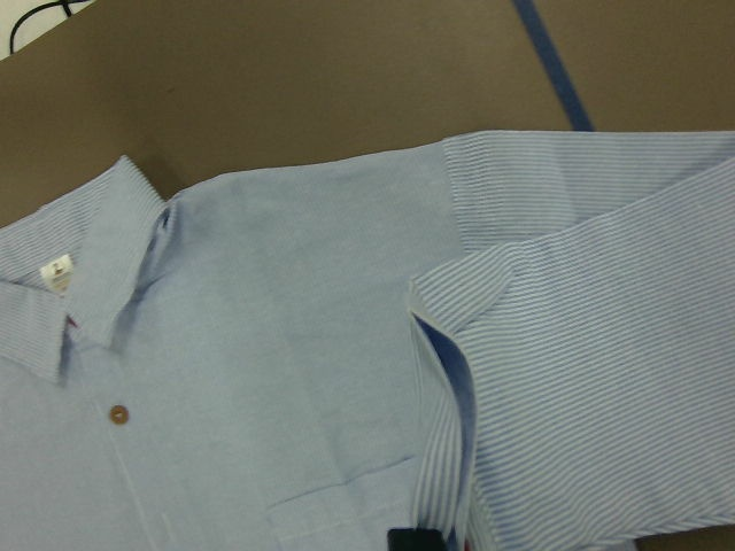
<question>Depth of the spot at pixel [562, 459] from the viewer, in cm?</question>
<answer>26.9 centimeters, roughly.</answer>
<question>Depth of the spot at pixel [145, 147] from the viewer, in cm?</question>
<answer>34.6 centimeters, roughly.</answer>
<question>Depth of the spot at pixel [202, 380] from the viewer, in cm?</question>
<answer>33.9 centimeters, roughly.</answer>
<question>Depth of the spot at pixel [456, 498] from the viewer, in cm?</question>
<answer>15.4 centimeters, roughly.</answer>
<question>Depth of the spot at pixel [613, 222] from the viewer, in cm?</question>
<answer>29.2 centimeters, roughly.</answer>
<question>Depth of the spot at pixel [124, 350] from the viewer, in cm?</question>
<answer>35.0 centimeters, roughly.</answer>
